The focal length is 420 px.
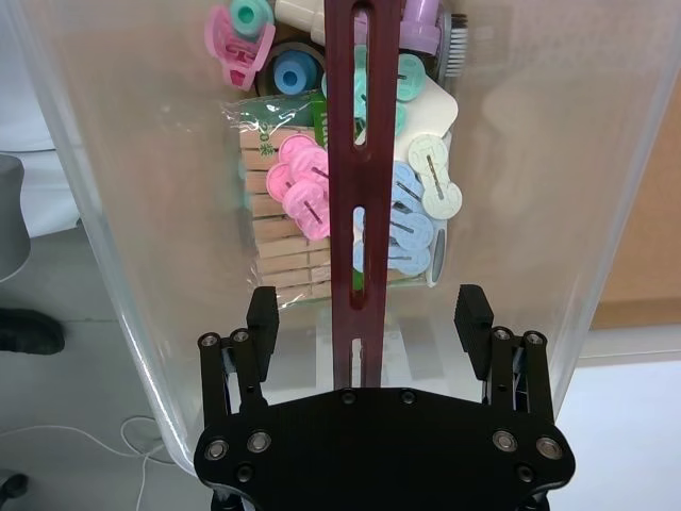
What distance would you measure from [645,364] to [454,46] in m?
0.307

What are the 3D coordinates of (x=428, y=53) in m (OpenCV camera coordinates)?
(0.053, -0.119, 0.243)

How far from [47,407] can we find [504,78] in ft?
4.539

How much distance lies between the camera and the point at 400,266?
28.4 centimetres

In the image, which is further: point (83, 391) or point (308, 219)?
point (83, 391)

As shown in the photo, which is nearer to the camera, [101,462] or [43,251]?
[43,251]

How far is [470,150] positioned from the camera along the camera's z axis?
28.9cm

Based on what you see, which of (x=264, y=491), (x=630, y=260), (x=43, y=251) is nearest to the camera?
(x=264, y=491)

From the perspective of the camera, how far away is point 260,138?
25.3 centimetres

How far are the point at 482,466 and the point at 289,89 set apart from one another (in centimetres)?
21.0

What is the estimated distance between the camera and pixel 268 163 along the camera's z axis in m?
0.260

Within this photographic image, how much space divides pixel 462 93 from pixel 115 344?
1.054 m

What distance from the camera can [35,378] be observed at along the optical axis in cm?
109.8

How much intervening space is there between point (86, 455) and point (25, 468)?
220 mm

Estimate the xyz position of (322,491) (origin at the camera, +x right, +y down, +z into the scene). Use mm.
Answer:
(-4, 55, 98)

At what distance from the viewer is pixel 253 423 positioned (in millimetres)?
114

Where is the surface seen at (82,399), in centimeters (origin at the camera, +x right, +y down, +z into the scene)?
(-70.5, 39.4, 113.8)

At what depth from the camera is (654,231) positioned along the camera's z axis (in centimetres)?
32.4

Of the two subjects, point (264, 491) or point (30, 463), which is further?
point (30, 463)

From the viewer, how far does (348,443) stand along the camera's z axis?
0.109 m

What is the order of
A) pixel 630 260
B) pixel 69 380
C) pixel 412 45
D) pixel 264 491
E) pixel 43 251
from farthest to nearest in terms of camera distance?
pixel 69 380 > pixel 43 251 > pixel 630 260 > pixel 412 45 > pixel 264 491

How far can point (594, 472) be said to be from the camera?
42.3cm

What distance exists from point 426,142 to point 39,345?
42.52 inches
